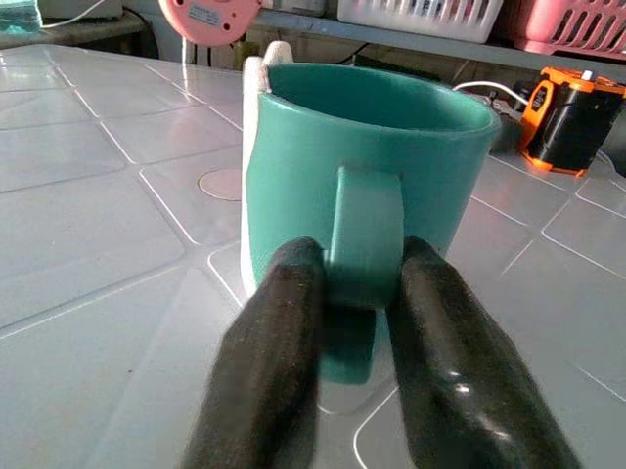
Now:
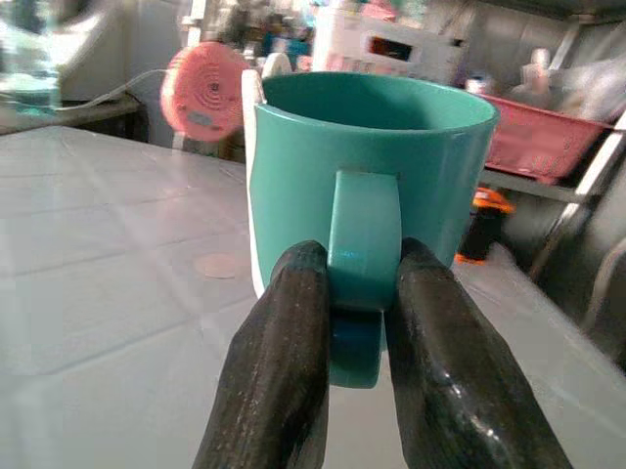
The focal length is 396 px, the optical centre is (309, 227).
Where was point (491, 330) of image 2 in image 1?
on the gripper
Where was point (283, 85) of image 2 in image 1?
moved
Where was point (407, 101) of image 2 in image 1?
moved
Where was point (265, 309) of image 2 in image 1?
on the gripper
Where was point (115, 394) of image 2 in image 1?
[61, 379]
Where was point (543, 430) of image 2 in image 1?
on the gripper
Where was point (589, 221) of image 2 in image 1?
out of view
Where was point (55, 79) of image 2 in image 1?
out of view
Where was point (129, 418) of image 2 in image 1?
[78, 423]
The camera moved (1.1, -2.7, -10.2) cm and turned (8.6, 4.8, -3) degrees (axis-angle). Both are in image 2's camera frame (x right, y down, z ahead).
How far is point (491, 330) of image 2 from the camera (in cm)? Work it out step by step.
In image 1: it moves with the camera, so can't triangulate
Estimated depth ≈ 6.3 cm
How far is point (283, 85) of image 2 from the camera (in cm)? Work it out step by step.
In image 1: it moved, so can't triangulate
Estimated depth ≈ 16.1 cm
